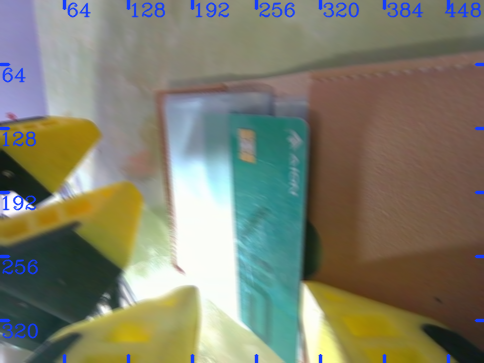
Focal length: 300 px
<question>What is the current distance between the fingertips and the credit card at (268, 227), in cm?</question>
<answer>2.4 centimeters</answer>
